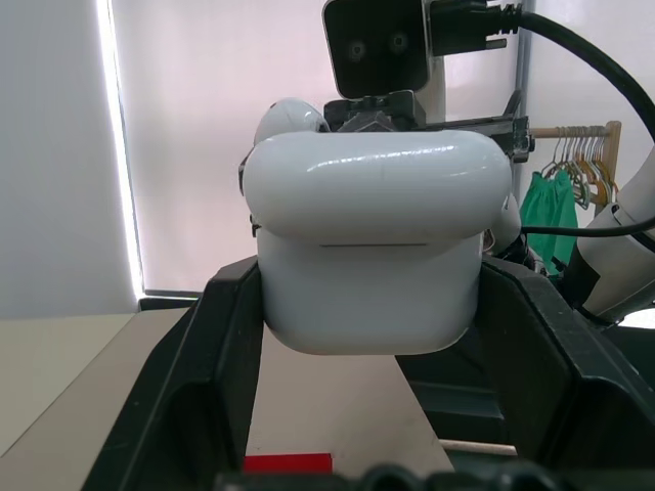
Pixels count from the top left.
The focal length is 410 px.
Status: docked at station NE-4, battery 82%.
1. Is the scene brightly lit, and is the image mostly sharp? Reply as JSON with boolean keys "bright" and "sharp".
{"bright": true, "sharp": true}
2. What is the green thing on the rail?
A piece of clothing
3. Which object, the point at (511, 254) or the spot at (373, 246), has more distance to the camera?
The point at (511, 254)
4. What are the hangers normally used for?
They are used for hanging up clothes.
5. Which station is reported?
The reported station is NE-4.
